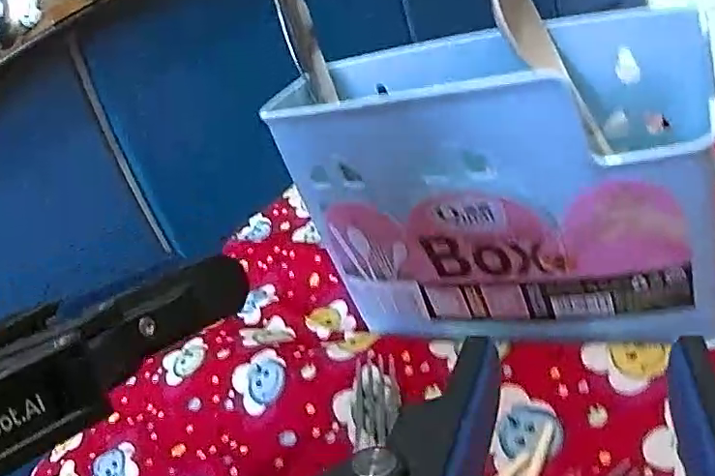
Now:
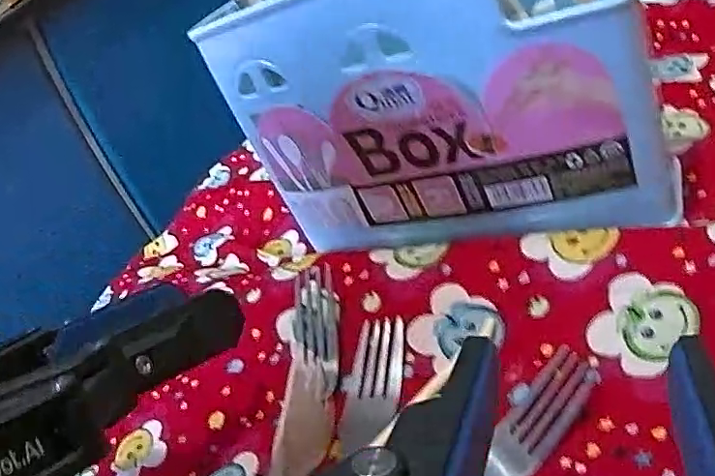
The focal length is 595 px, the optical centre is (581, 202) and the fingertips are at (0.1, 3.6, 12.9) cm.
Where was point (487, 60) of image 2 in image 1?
[570, 190]
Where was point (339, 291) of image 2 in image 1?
[400, 380]
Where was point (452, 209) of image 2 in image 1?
[516, 313]
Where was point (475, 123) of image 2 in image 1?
[551, 244]
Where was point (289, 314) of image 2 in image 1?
[347, 396]
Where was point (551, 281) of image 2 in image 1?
[609, 392]
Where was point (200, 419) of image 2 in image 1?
out of view
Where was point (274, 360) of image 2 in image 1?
[329, 439]
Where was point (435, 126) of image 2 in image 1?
[512, 242]
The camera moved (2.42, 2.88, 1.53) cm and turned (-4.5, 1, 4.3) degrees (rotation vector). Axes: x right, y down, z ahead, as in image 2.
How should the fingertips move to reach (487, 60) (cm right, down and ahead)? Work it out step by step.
In image 1: (570, 190)
Lens distortion: small
Without the rotation = (570, 190) rotated by (4.5, -1, -4.3) degrees = (557, 144)
Shift in y = 144 - 60 = 84 px
Pixels from centre = 144 - 202 = -58 px
Depth = (focal length * move down - pixels from centre * move ahead) / shift = (595 * 2.88 - (-58) * 1.53) / 84 = (1713.6 - (-88.74)) / 84 = 1802.34 / 84 = 21.5 cm
Right of the camera ≈ -3.5 cm
Down from the camera ≈ -5.3 cm
From the fingertips = (right, down, depth) - fingertips = (-3.5, -5.3, 21.5) - (0.1, 3.6, 12.9) = (-3.6, -8.9, 8.6) cm
Between the fingers? no
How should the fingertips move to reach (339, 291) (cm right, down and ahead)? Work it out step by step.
In image 1: (400, 380)
Lens distortion: too large to triangulate
Estimated depth ≈ 24.7 cm
Right of the camera ≈ -10.7 cm
Down from the camera ≈ 3.9 cm
From the fingertips = (right, down, depth) - fingertips = (-10.7, 3.9, 24.7) - (0.1, 3.6, 12.9) = (-10.8, 0.3, 11.8) cm
Between the fingers? no
